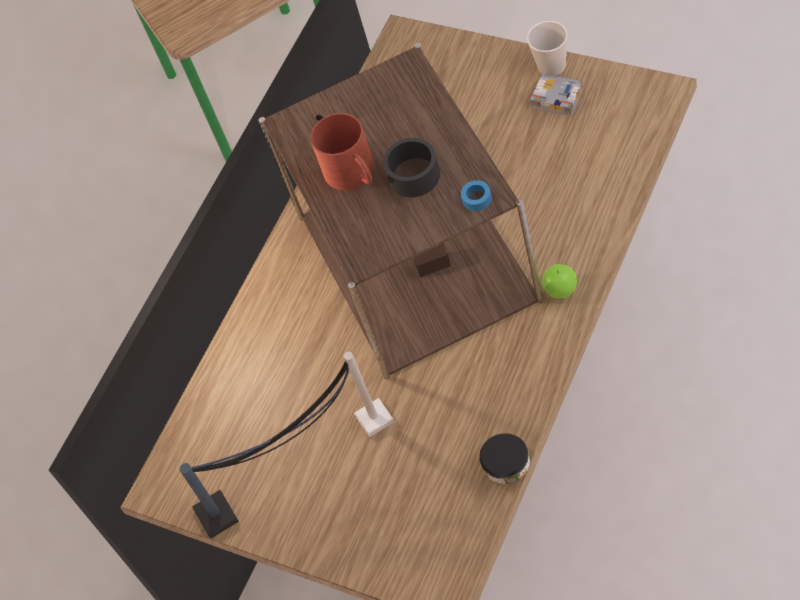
How far away from the viewer does the cup at pixel (548, 46) sit? I need it in meters. Just the number.
3.24

What's the depth of the can at pixel (504, 458) in this frame? I need it in meters. Just the number.
2.76

What's the distance to the block at pixel (432, 260) from the camera position? I need it in meters. Just the number.
2.99

Estimate, in the real 3D scene, the distance from the can at pixel (504, 458) to the cup at pixel (548, 46). I need it in meters. Just the number.
0.93

When you look at this picture and think about how far things are from the camera, which would you say is nearer, the surface at (515, 204) or the surface at (534, 32)?
surface at (515, 204)

Is the surface at (383, 52) in excess of 2 m from the lens?
Yes

